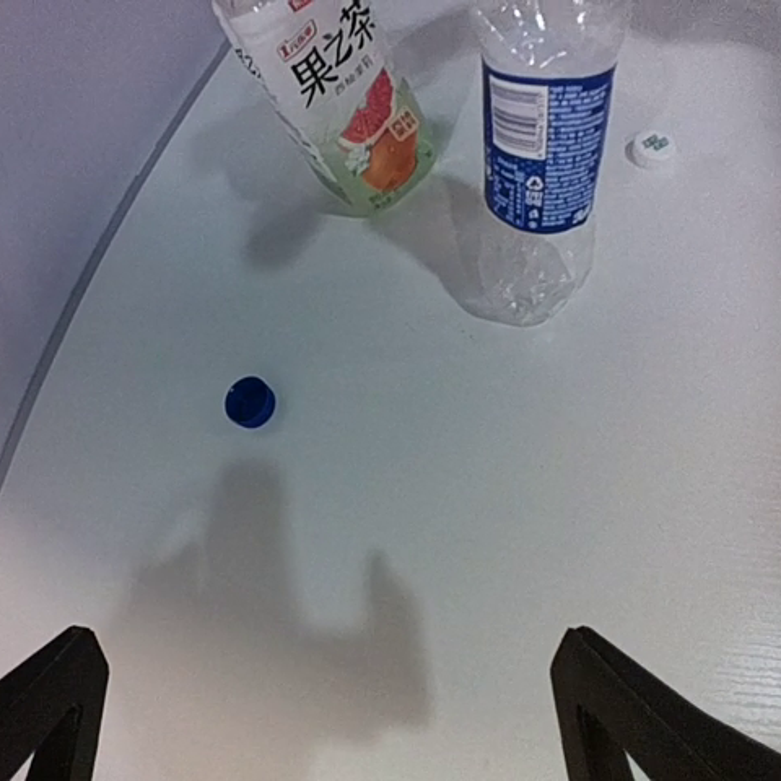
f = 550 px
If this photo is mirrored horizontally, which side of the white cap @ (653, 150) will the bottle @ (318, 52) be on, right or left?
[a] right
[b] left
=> [a] right
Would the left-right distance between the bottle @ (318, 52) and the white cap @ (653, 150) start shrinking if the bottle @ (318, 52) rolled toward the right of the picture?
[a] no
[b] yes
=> [b] yes
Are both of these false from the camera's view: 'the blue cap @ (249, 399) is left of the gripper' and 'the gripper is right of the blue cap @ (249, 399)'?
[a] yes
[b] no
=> [b] no
